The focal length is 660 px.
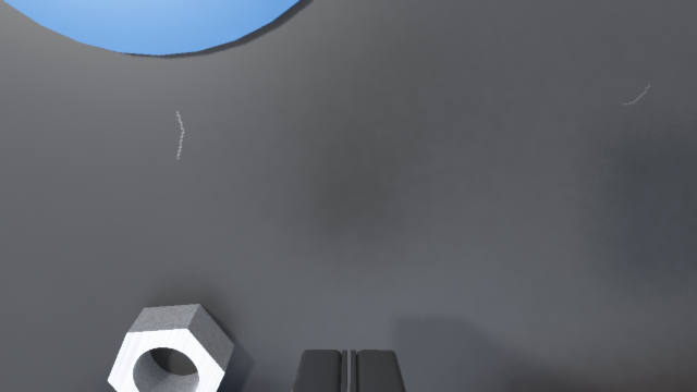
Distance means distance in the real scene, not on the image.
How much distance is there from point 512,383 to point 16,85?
147 mm

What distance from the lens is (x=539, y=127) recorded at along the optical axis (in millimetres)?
157

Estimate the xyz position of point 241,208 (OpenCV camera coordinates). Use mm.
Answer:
(-27, 3, 165)

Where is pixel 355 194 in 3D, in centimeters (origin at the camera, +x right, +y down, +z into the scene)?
(0.2, 0.0, 16.3)

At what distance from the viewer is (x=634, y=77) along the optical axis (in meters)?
0.15

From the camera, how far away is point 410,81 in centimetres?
15.5

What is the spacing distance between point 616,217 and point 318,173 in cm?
7.5

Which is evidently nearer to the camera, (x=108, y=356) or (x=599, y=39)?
(x=599, y=39)

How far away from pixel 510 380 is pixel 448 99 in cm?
7.9

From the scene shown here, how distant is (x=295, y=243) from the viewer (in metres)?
0.17

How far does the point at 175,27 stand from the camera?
0.486 ft

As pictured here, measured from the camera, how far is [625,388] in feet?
0.58

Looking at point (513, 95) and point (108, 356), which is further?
point (108, 356)

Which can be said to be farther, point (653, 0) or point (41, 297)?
point (41, 297)

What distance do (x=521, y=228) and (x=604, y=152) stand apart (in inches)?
1.06

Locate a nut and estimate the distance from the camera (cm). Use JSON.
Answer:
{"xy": [176, 333], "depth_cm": 16.0}

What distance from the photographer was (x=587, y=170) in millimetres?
160

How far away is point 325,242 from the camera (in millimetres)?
167
